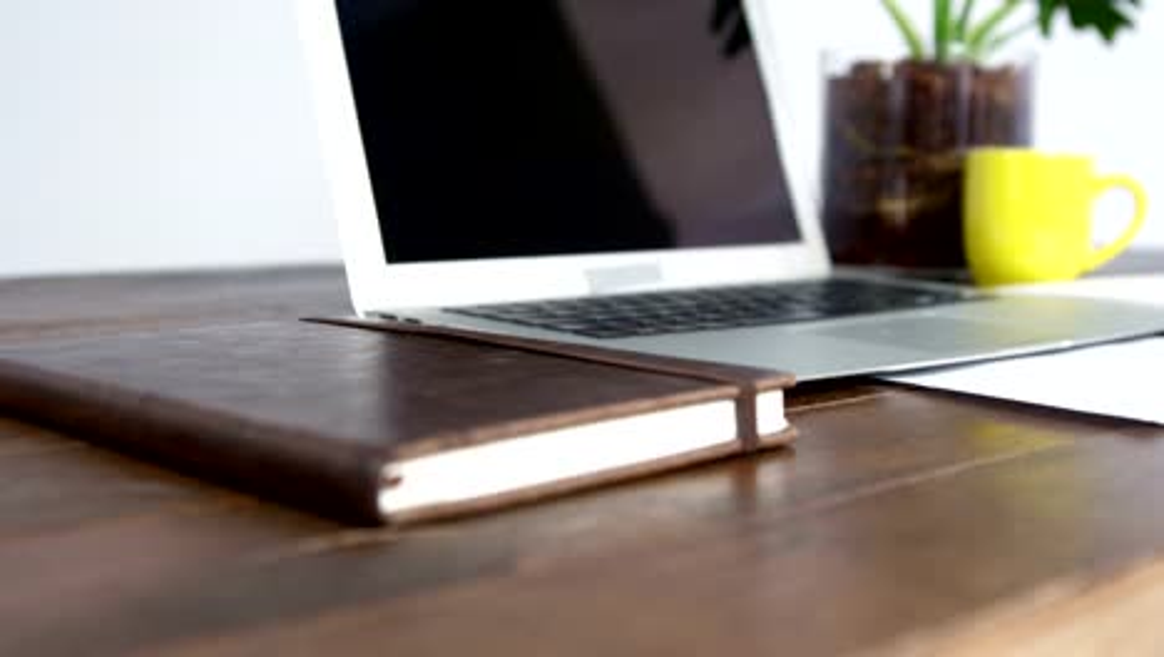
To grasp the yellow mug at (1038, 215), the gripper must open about four inches.
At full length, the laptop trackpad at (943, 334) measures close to five inches.
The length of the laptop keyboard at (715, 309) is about ten inches.
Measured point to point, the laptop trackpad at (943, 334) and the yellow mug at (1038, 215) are eleven inches apart.
